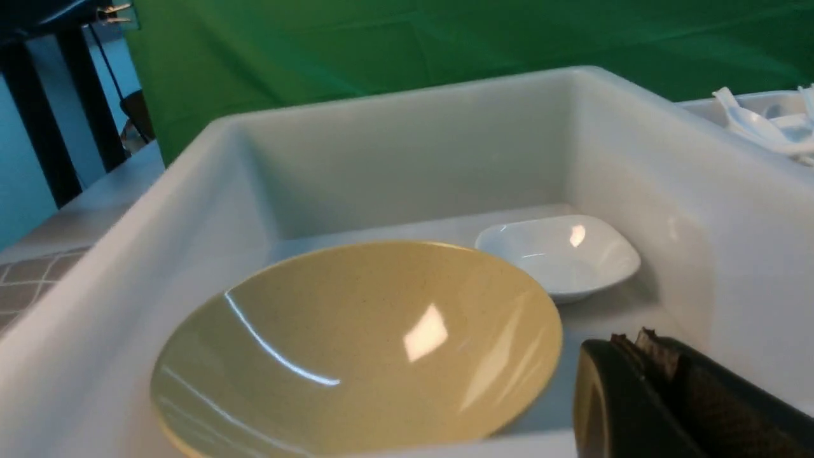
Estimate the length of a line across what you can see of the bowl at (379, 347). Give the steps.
Real span ≈ 22.4 cm
Edges: (153, 371), (560, 327)
Span in the image = √((560 − 153)² + (371 − 327)²) = 409 px
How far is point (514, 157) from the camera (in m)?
0.634
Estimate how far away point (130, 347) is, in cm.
30.1
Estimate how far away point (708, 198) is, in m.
0.404
